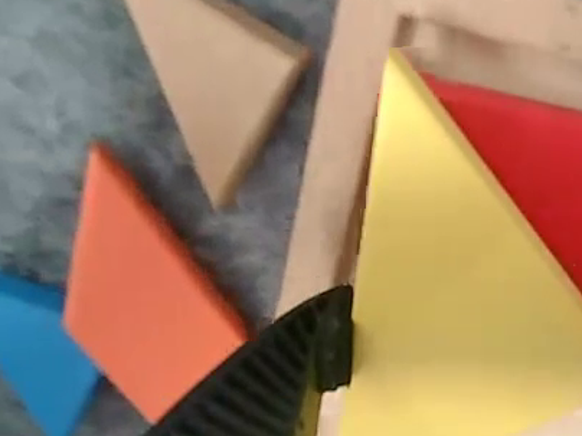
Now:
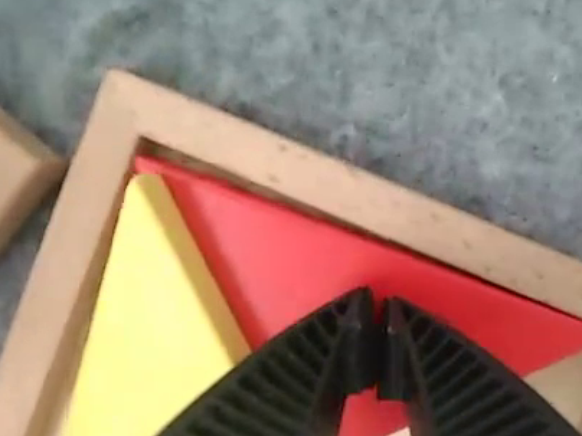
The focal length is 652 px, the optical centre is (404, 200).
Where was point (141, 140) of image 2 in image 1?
[401, 21]
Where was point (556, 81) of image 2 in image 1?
out of view
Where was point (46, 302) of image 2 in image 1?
[323, 207]
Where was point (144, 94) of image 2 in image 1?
out of view
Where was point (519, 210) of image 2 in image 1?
out of view
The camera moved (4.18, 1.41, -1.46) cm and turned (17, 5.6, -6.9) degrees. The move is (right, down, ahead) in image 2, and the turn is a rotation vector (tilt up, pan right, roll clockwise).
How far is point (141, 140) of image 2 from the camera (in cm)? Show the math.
Match in image 1: (401, 21)
Lens distortion: small
Corrected for the turn = (401, 21) rotated by (-17, -5.6, 6.9) degrees = (347, 215)
Shift in x = 347 - 141 = 206 px
Pixels from centre = 347 - 404 = -57 px
Depth = (focal length · move right - pixels from centre · move ahead) / shift = (652 · 4.18 - (-57) · (-1.46)) / 206 = (2725.36 - 83.22) / 206 = 2642.14 / 206 = 12.8 cm
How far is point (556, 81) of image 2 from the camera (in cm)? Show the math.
Match in image 1: out of view, so can't triangulate
Estimated depth ≈ 13.7 cm
